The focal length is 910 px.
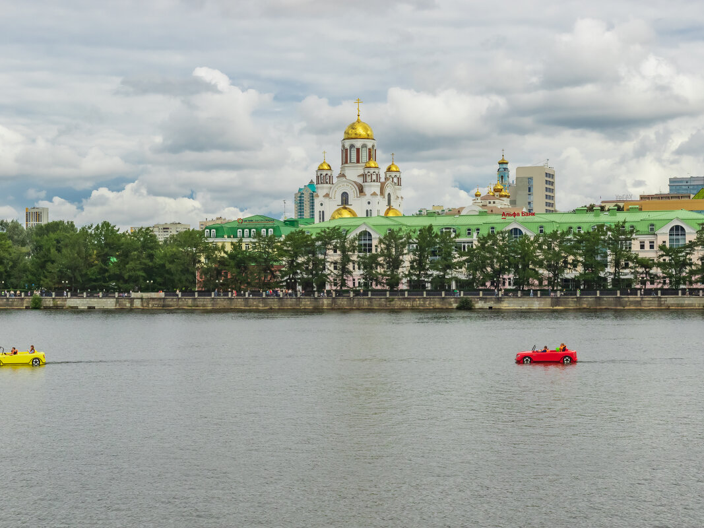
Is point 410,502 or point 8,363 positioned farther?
point 8,363

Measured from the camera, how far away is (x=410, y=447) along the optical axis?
40.0 metres

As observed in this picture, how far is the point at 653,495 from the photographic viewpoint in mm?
33011

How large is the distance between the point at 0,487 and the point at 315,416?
55.6 ft

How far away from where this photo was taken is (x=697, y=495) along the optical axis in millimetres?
32945

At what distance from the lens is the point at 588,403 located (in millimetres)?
50069

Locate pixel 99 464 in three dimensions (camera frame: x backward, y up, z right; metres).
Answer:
(-37.42, -8.27, -10.37)

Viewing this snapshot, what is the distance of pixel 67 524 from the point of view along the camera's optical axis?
3058 cm

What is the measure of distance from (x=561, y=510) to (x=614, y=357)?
39.9 meters

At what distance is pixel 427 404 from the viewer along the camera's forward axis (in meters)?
50.0

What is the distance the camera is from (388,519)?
102 feet

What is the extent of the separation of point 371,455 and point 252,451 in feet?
17.0

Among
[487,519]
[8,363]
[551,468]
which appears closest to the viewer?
[487,519]

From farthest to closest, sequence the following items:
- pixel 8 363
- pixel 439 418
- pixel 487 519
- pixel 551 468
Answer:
pixel 8 363, pixel 439 418, pixel 551 468, pixel 487 519

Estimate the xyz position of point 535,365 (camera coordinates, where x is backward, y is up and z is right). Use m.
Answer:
(-65.91, -7.35, 13.30)

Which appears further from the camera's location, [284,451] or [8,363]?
[8,363]

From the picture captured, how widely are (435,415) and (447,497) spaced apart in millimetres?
13949

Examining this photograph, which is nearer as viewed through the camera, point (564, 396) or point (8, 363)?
point (564, 396)

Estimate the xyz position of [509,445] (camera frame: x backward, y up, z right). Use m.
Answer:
(-40.05, -7.98, 6.92)

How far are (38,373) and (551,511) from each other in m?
44.1

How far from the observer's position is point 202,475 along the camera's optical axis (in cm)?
3582

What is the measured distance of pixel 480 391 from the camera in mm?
54110

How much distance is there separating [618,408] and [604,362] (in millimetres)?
18777
